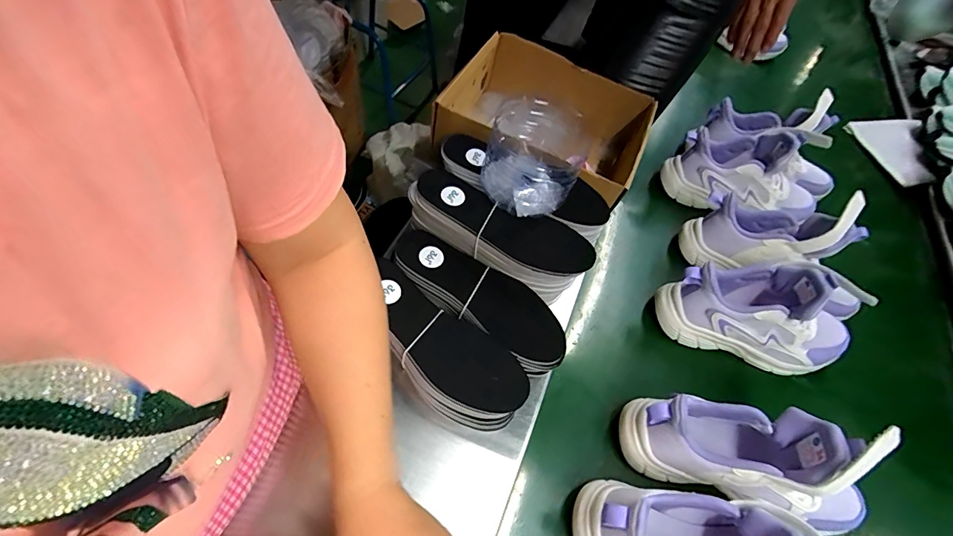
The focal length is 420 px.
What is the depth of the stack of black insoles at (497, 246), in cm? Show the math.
Edges: (415, 180), (577, 276)
Actual size parallel to the image plane ~ 21.3 cm
Apparent size = sqrt((577 - 415)**2 + (276 - 180)**2) = 188 px
Depth = focal length * actual size / apparent size = 420 * 21.3 / 188 = 47.6 cm
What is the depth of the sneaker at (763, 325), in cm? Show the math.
Edges: (659, 324), (842, 318)
Actual size parallel to the image plane ~ 22.7 cm
Apparent size = sqrt((842 - 659)**2 + (324 - 318)**2) = 183 px
Depth = focal length * actual size / apparent size = 420 * 22.7 / 183 = 52.1 cm
